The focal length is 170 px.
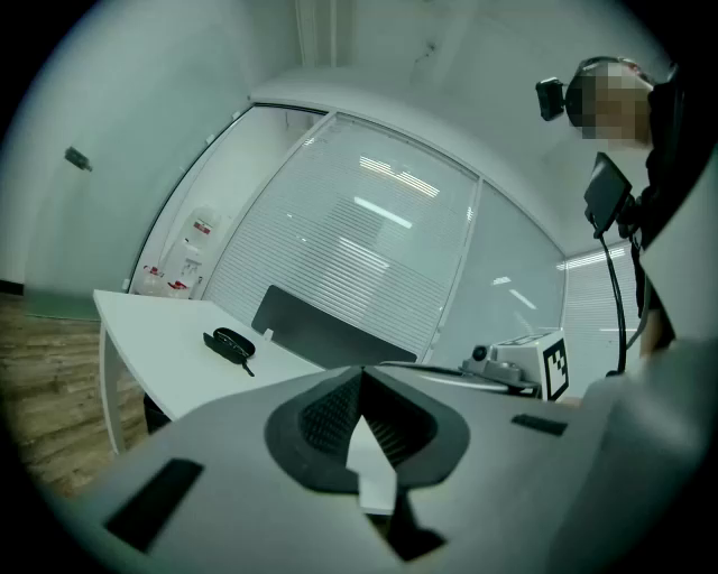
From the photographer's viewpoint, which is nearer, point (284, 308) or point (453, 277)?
point (284, 308)

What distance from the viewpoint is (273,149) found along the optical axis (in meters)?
1.56

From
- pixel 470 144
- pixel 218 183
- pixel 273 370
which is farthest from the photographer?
pixel 218 183

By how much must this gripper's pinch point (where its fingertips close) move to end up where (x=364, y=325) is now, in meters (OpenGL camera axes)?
(0.013, -0.129, -0.666)

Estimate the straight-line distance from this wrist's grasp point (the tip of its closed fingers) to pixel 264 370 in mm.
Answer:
530

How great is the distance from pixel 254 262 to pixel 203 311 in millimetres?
330

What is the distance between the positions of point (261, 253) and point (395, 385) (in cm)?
89.2

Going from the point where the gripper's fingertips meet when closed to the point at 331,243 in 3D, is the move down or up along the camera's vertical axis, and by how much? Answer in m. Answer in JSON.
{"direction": "up", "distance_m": 0.266}

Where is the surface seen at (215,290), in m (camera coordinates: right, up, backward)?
(-0.750, -0.022, -0.733)

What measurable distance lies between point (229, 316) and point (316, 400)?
88.0 centimetres

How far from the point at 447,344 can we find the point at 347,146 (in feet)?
4.38

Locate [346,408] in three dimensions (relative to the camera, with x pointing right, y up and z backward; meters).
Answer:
(-0.008, -0.070, -0.084)

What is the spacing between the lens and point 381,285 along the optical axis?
2.655 ft

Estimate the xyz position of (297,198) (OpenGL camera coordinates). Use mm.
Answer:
(-337, 481, -837)

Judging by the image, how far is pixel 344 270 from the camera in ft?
2.64

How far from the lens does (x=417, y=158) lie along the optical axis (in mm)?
957

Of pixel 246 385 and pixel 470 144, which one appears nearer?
pixel 246 385

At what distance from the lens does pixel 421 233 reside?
86.8 cm

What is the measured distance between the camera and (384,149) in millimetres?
942

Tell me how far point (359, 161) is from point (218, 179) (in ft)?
5.12

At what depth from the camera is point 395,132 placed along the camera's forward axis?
963 mm

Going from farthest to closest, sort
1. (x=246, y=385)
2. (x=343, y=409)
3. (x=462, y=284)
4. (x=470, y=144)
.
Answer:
(x=470, y=144)
(x=462, y=284)
(x=246, y=385)
(x=343, y=409)

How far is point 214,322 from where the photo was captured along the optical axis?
1.836 ft

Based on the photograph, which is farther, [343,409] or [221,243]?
[221,243]

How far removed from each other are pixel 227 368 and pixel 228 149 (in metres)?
2.05

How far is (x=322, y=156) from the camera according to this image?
893 millimetres

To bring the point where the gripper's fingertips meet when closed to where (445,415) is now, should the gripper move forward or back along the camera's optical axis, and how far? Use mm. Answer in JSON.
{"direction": "back", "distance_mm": 57}
